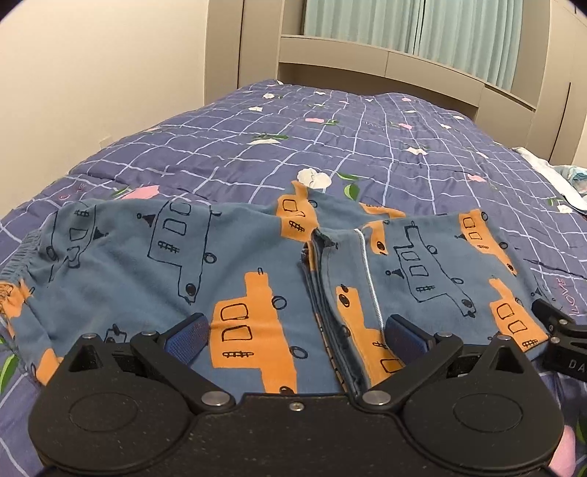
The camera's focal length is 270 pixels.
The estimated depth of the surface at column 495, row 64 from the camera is 140.2 cm.
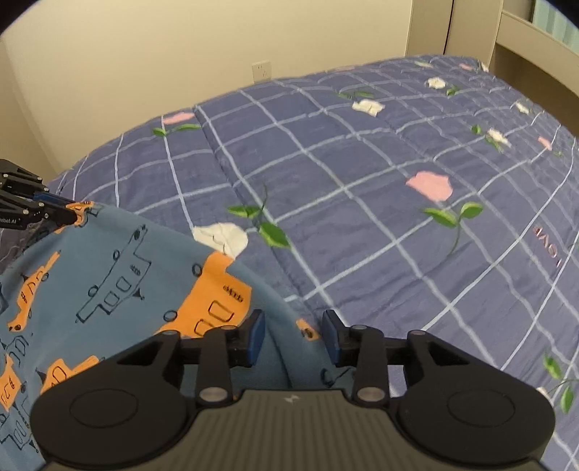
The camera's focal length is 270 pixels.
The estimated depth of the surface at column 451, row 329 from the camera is 16.7 cm.
